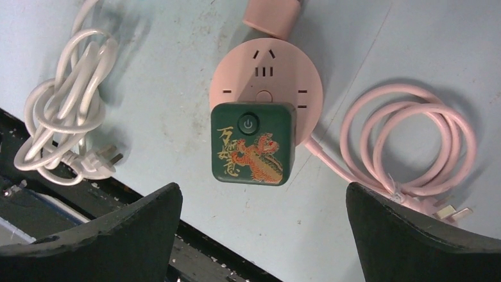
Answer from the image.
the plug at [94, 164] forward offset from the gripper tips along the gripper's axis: 92 millimetres
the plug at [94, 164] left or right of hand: Left
